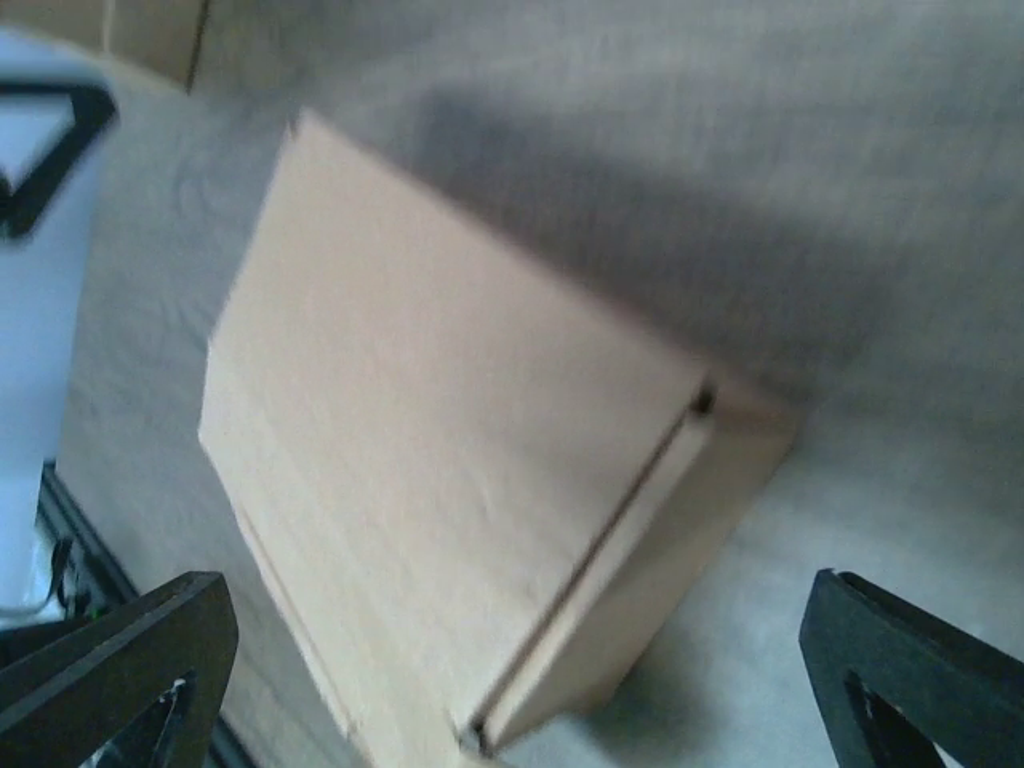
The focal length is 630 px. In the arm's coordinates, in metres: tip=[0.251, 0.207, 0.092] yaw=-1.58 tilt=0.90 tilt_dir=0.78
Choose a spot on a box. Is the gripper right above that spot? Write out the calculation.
Box: pixel (485, 479)
Spot straight below the gripper: (641, 581)
Error right in the picture ≈ -0.032 m
Error up in the picture ≈ 0.019 m
Picture right, in the arm's axes = (cos(yaw), sin(yaw)) = (cos(-1.58), sin(-1.58)) = (-0.009, -1.000)
Picture up, in the arm's axes = (-sin(yaw), cos(yaw)) = (1.000, -0.009)
Move = error right × picture right + error up × picture up = -0.032 × (-0.009, -1.000) + 0.019 × (1.000, -0.009) = (0.019, 0.032) m
Target = tip + move = (0.251, 0.207) + (0.019, 0.032) = (0.270, 0.239) m
Length of the move = √(0.019² + 0.032²) = 0.037 m
Lined up (within 0.02 m)? 0.037 ≥ 0.02, so no
